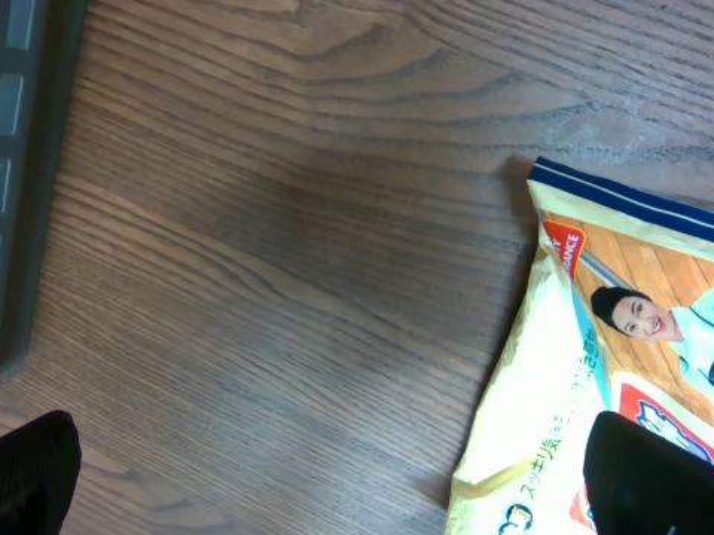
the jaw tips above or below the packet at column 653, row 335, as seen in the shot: Below.
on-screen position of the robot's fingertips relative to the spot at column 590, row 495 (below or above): Above.
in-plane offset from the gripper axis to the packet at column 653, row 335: Right 13.3 centimeters; down 3.7 centimeters.
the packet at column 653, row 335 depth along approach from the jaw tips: 9.1 centimeters.
